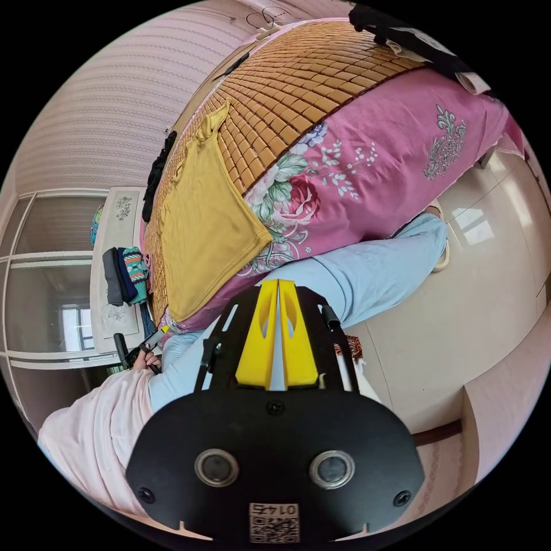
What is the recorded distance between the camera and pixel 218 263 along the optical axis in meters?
0.287

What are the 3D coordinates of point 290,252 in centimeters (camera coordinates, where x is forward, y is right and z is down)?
(23.6, 2.5, -4.1)

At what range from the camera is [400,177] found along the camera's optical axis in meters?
0.138

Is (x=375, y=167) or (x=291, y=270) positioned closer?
(x=375, y=167)

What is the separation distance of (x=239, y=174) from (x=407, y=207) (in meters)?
0.290

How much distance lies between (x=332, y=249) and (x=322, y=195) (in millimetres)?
115

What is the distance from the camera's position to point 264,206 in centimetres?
21.1

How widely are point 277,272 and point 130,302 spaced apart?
3.100ft

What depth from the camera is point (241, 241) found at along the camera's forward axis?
244 millimetres

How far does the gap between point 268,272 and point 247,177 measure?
0.157 m

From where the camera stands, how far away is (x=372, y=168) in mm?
136

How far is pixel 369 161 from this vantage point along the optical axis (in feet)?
0.433

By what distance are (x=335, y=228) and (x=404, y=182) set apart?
4.73 inches

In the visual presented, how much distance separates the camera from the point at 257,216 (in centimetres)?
21.8

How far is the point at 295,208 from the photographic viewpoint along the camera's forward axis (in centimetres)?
19.5

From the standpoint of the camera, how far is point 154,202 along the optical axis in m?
0.911

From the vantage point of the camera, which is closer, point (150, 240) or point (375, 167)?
point (375, 167)

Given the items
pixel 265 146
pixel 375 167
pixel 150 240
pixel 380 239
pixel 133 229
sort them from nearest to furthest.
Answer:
pixel 375 167
pixel 265 146
pixel 380 239
pixel 150 240
pixel 133 229

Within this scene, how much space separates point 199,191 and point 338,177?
1.063ft

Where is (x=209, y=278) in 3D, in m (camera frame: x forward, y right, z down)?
(0.313, -0.130, -0.004)

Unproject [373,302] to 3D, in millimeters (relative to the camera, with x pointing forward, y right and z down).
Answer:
(268, 187, 41)

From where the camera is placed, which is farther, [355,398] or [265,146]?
[265,146]

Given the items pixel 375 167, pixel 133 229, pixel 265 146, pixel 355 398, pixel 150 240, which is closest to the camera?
pixel 355 398
